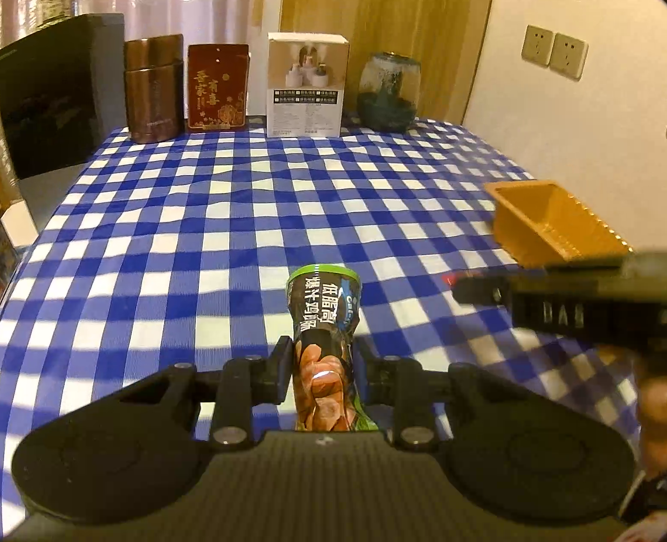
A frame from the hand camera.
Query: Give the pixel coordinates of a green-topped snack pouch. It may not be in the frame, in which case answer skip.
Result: column 326, row 333
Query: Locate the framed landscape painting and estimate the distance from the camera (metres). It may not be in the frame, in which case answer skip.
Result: skip
